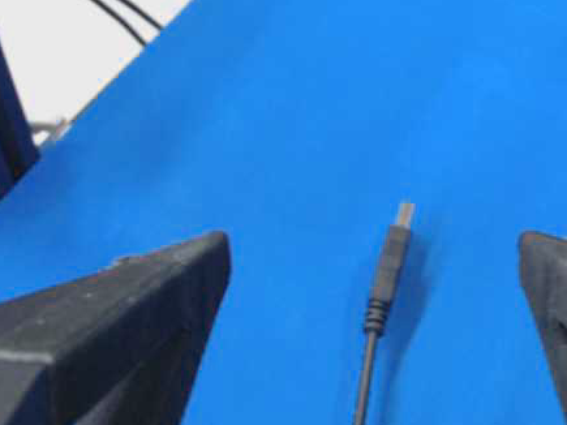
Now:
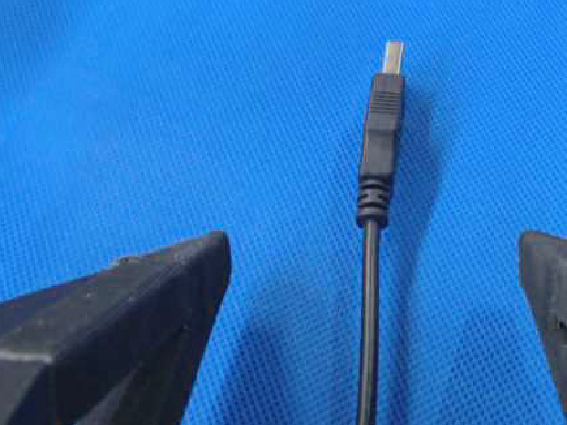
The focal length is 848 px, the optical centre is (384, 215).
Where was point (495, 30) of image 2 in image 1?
[477, 208]
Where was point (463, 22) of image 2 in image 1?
[454, 198]
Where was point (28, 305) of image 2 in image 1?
on the gripper
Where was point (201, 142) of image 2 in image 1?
[247, 260]
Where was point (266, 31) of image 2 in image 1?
[307, 182]
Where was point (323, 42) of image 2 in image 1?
[348, 197]
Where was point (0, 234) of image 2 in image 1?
hidden
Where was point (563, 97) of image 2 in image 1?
[517, 268]
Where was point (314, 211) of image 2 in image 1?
[321, 327]
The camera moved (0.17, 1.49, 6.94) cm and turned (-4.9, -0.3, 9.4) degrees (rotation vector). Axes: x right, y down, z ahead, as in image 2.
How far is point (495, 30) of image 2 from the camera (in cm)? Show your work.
Same point in image 1: (477, 208)
Lens distortion: small
Corrected for the turn = (477, 208) rotated by (4.9, 0.3, -9.4) degrees = (474, 120)
Shift in y = 120 - 30 = 90 px
Pixels from centre = 120 - 215 = -95 px
Depth = (focal length * move down - pixels from centre * move ahead) / shift = (848 * 1.49 - (-95) * 6.94) / 90 = (1263.52 - (-659.3)) / 90 = 1922.82 / 90 = 21.4 cm
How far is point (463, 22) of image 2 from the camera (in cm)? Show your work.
Same point in image 1: (454, 198)
Lens distortion: small
Corrected for the turn = (454, 198) rotated by (4.9, 0.3, -9.4) degrees = (449, 114)
Shift in y = 114 - 22 = 92 px
Pixels from centre = 114 - 215 = -101 px
Depth = (focal length * move down - pixels from centre * move ahead) / shift = (848 * 1.49 - (-101) * 6.94) / 92 = (1263.52 - (-700.94)) / 92 = 1964.46 / 92 = 21.4 cm
